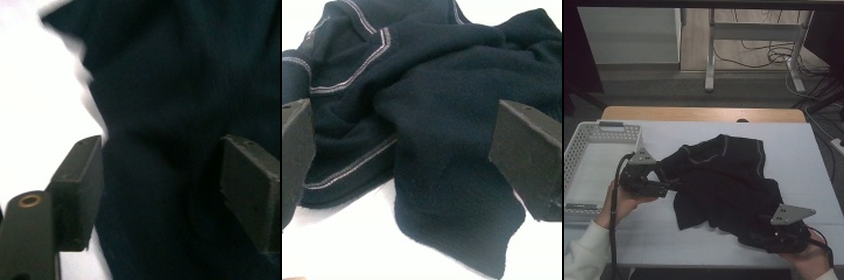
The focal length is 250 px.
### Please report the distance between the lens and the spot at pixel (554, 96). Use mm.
217mm

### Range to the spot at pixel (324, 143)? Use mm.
200mm

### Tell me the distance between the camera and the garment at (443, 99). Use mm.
202mm

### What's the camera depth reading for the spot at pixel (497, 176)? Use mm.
191mm

